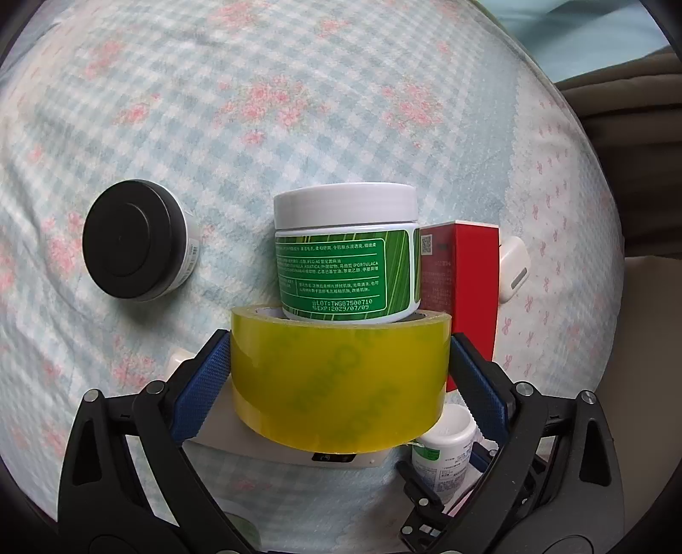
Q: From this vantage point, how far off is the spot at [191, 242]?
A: roughly 10.8 cm
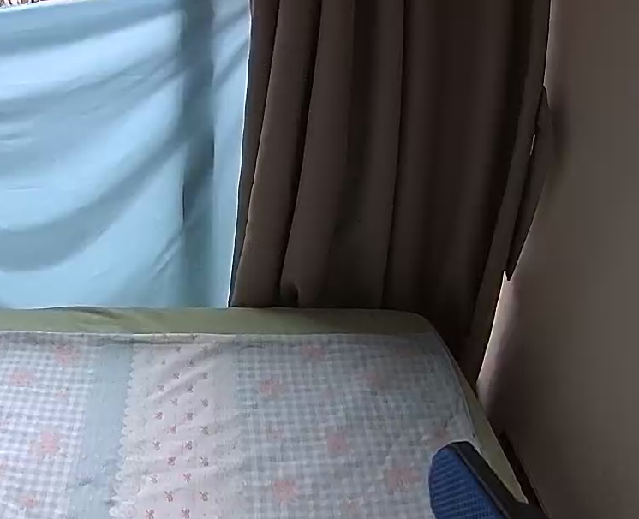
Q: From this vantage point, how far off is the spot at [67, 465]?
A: roughly 65.8 cm
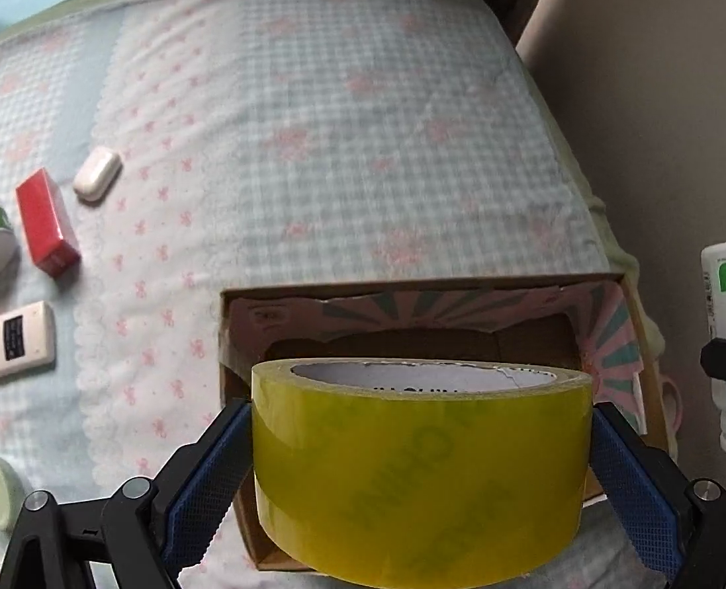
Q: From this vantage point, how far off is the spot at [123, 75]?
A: roughly 39.6 cm
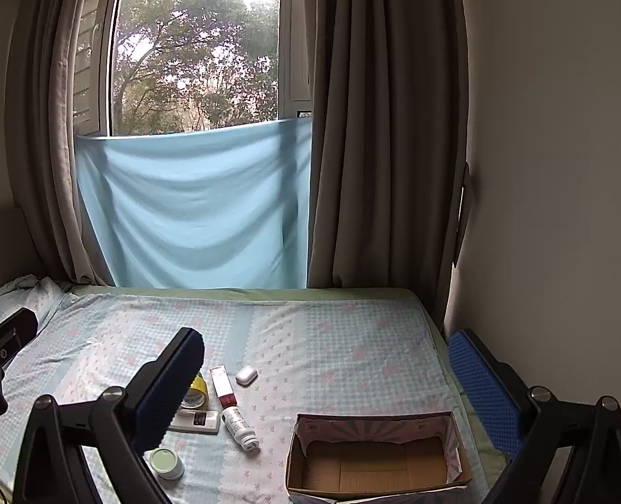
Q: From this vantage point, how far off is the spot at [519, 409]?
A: roughly 5.8 cm
